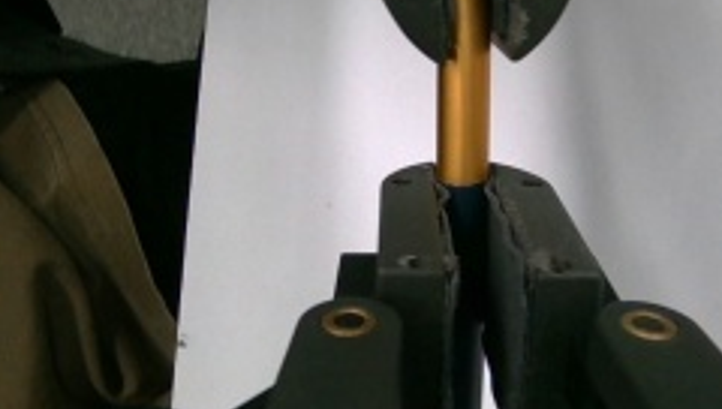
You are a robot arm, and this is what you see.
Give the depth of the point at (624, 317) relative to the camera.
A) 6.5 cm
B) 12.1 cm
A

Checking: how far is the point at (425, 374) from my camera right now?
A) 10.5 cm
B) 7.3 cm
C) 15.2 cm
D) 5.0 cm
B

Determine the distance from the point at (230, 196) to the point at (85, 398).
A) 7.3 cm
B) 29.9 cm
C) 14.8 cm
C

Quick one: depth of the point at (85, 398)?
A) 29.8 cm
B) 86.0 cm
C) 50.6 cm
A

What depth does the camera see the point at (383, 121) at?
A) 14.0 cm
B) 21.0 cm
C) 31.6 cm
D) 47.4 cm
B

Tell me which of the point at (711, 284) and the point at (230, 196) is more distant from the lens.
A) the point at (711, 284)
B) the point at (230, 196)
B

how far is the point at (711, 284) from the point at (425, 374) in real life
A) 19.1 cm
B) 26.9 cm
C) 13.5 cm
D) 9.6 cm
C

